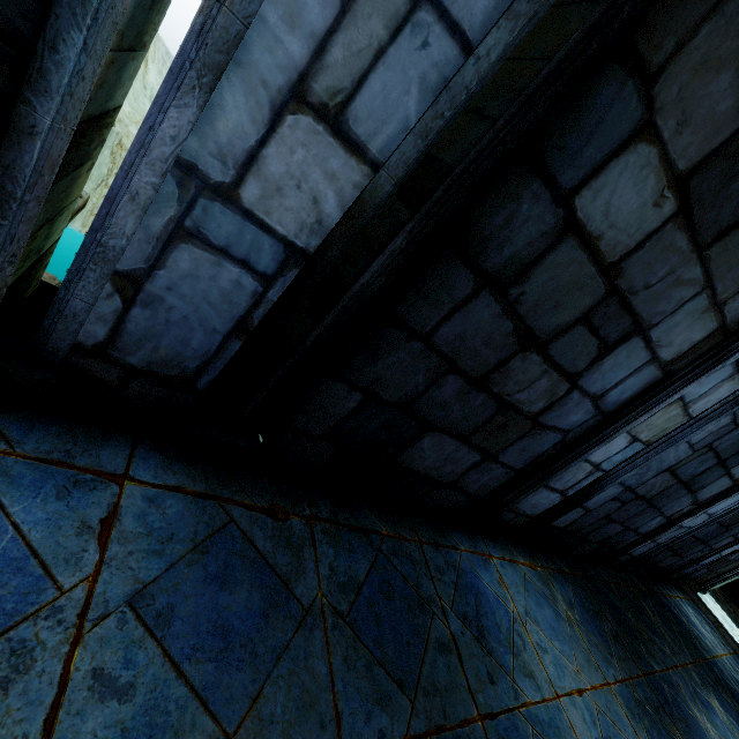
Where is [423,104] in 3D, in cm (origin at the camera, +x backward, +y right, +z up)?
(-133, 19, 95)

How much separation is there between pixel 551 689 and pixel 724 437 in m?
3.12

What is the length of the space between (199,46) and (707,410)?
14.6 feet

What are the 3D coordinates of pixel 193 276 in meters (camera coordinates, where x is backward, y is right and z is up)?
(-1.52, -0.73, 0.38)

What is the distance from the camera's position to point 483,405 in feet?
8.37

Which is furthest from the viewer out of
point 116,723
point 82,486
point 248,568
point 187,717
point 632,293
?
point 632,293

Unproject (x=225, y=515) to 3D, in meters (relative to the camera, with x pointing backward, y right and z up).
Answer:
(-1.91, -0.74, -0.75)

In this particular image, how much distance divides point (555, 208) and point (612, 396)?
71.3 inches

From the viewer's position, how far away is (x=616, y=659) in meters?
3.88

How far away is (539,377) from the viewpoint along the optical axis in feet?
8.20

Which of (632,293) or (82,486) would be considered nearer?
(82,486)

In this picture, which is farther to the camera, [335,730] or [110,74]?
[335,730]

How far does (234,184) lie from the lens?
53.0 inches

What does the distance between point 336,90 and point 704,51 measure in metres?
1.46

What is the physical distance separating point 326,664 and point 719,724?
20.6 ft

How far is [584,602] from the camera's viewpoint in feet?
14.3

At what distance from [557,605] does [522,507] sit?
106 centimetres

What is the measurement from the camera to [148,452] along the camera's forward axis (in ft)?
6.08

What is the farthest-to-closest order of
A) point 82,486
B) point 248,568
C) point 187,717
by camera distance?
point 248,568
point 82,486
point 187,717

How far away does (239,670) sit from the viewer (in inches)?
58.4

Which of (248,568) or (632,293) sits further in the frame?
(632,293)

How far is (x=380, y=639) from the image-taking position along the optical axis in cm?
204

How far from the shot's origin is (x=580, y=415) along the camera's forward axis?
294 centimetres
